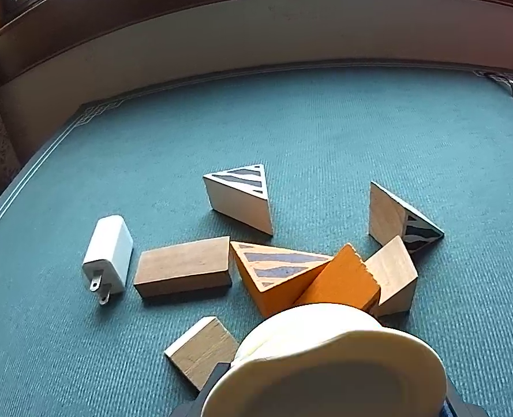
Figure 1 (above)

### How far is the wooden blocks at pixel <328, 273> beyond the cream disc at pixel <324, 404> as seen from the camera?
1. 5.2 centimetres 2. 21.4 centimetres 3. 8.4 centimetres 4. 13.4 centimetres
3. 8.4 centimetres

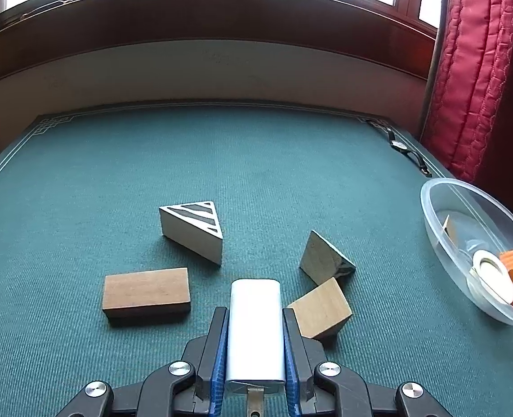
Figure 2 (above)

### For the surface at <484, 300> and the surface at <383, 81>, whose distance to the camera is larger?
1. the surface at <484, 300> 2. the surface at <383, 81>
2. the surface at <383, 81>

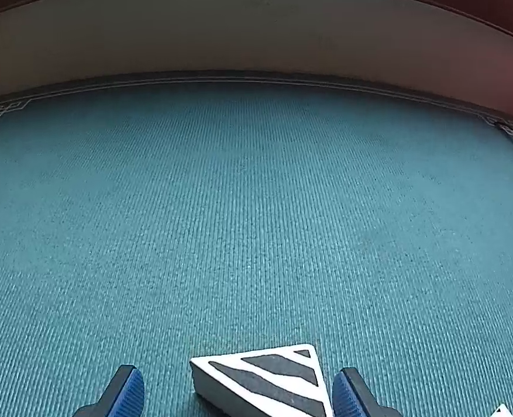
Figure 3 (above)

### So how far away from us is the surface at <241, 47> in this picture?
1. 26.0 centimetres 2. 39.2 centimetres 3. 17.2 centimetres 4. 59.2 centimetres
2. 39.2 centimetres

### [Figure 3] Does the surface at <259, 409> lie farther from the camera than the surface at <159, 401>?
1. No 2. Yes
1. No

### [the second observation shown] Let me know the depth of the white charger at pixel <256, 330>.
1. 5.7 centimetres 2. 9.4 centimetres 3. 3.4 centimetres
2. 9.4 centimetres

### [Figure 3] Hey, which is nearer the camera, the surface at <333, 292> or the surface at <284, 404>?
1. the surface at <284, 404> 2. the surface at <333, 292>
1. the surface at <284, 404>

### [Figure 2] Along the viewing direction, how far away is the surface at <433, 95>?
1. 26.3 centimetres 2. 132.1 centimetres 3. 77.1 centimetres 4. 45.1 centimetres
4. 45.1 centimetres

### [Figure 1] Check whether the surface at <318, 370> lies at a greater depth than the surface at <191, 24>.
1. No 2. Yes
1. No

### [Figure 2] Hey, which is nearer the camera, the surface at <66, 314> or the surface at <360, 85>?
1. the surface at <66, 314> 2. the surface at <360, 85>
1. the surface at <66, 314>

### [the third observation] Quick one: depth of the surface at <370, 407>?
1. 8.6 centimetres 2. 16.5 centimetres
1. 8.6 centimetres

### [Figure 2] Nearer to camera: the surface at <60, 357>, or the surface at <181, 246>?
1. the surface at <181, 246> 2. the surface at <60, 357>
2. the surface at <60, 357>

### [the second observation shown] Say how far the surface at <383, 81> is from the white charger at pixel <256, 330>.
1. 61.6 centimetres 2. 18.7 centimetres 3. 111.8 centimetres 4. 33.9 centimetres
1. 61.6 centimetres

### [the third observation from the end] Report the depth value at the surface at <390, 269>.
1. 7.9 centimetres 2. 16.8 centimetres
2. 16.8 centimetres

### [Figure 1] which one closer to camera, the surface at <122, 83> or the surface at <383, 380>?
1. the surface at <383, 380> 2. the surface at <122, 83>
1. the surface at <383, 380>

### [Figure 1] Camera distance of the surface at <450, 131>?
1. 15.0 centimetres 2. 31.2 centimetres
2. 31.2 centimetres

